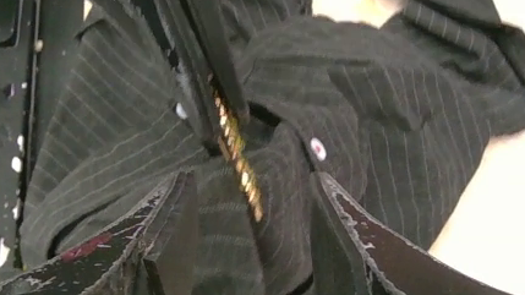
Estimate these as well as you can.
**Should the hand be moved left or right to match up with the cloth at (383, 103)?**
right

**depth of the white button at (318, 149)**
27.5 centimeters

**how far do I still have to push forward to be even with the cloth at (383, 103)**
14.5 centimeters

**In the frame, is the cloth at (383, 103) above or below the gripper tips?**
above

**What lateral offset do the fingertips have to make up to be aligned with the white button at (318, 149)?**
right by 3.3 centimeters

